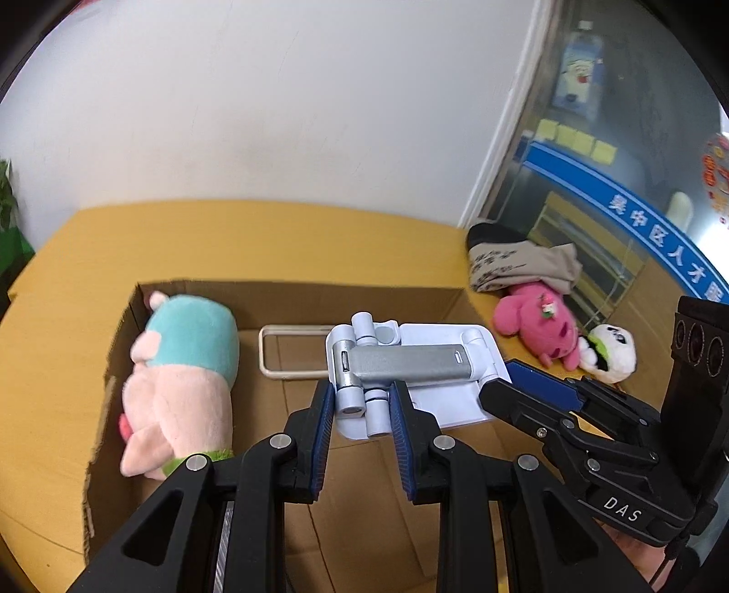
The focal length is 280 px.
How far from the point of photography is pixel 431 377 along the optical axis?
0.416 ft

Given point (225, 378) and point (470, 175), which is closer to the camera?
point (225, 378)

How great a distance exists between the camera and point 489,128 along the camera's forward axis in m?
0.715

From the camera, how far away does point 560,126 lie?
23.61 inches

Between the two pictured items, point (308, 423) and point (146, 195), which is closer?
point (308, 423)

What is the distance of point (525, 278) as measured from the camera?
542 mm

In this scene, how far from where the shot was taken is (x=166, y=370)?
0.573 feet

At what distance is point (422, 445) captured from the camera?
7.6 cm

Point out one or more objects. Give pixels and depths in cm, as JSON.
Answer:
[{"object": "folded phone stand", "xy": [401, 365], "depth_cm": 12.6}, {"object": "cardboard box", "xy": [292, 297], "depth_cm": 32.7}]

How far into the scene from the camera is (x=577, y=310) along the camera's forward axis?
676 millimetres

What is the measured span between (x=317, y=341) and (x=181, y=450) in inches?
8.92

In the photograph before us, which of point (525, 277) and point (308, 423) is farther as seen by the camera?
point (525, 277)

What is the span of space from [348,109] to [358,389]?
2.426ft

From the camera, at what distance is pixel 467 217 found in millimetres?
954

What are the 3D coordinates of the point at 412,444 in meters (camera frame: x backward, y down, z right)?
(-0.076, 0.039, 0.015)

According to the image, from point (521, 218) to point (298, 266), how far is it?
82.5 cm

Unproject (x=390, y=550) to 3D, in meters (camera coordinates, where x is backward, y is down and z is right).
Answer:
(-0.189, 0.217, 0.028)

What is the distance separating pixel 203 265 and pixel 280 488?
0.463 m
